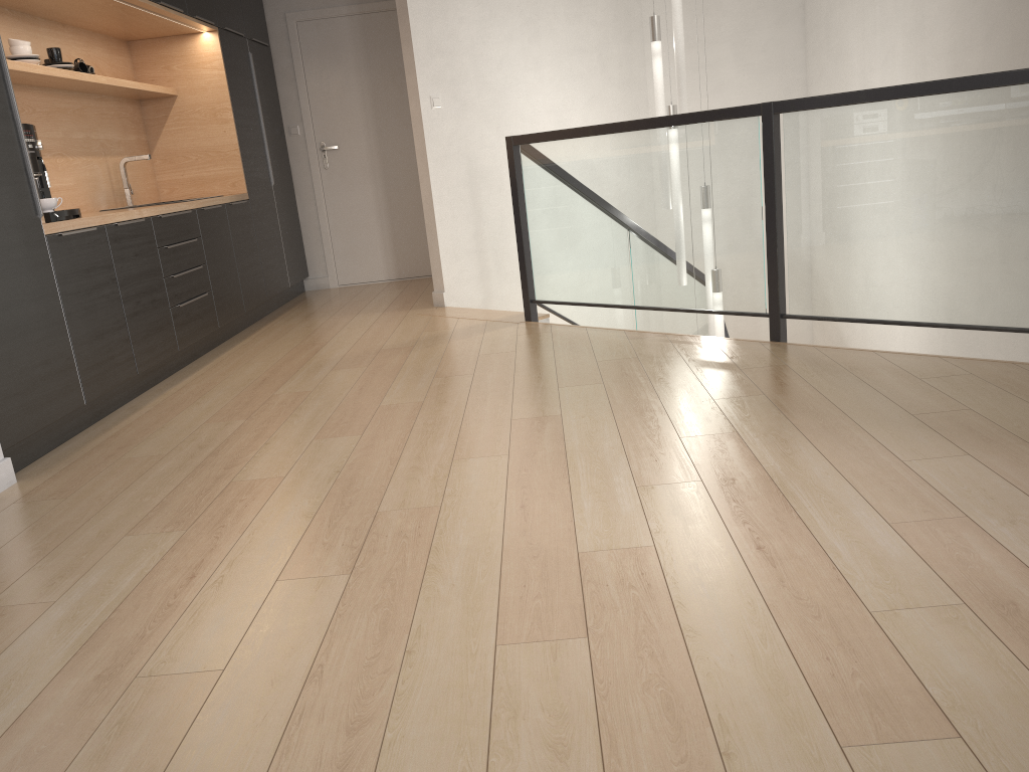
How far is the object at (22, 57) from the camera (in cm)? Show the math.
Edges: (5, 56), (40, 57)
Physical size ~ 16.2 cm
Size in the image = sqrt((40 - 5)**2 + (57 - 56)**2) = 35 px
Focal length ~ 890 px
Depth = focal length * physical size / size in the image = 890 * 16.2 / 35 = 411.9 cm
